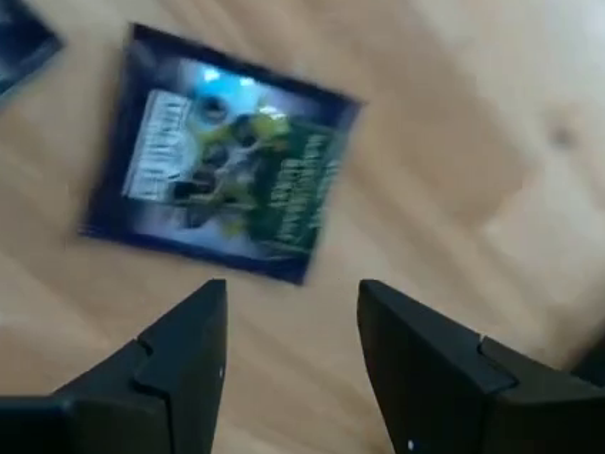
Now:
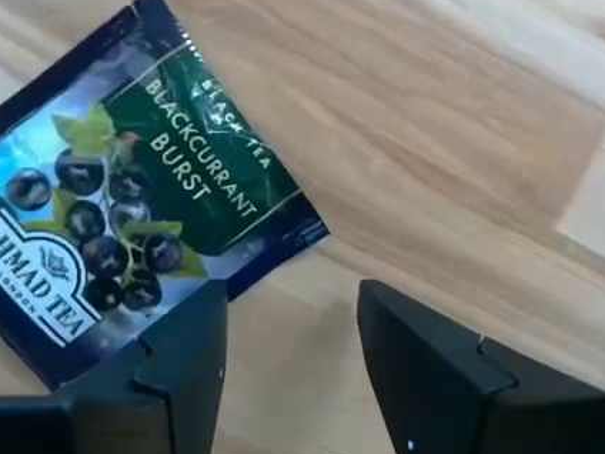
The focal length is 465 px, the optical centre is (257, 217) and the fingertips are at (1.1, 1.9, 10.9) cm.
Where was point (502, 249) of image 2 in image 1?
[452, 236]
